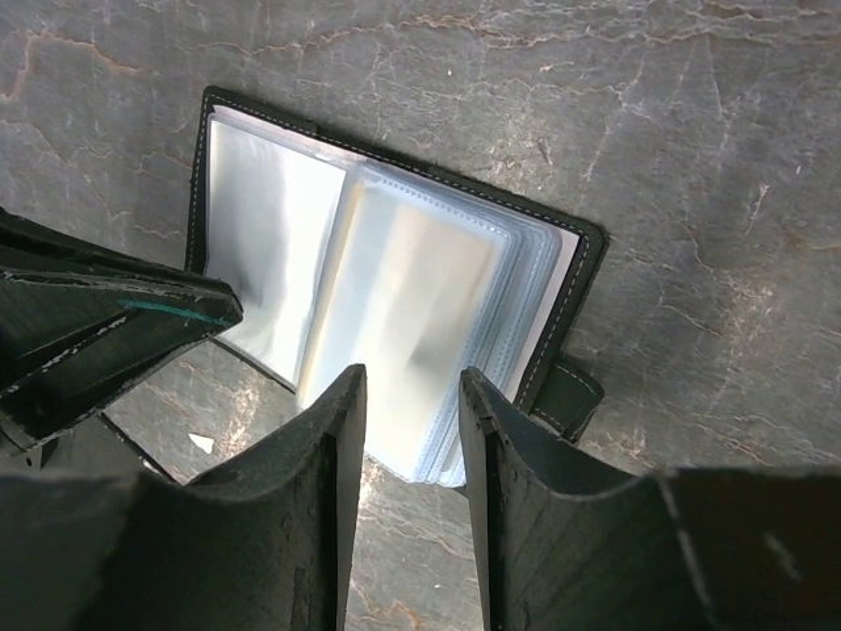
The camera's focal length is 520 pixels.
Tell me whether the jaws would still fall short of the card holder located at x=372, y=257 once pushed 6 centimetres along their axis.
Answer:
no
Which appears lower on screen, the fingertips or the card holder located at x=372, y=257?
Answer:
the fingertips
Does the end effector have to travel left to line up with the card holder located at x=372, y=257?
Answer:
yes
